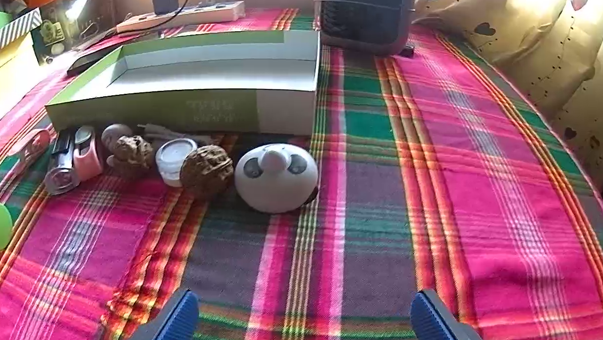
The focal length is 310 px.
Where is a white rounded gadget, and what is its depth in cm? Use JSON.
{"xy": [277, 176], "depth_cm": 15.6}
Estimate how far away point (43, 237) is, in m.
0.144
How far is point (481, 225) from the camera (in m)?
0.159
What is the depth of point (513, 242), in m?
0.150
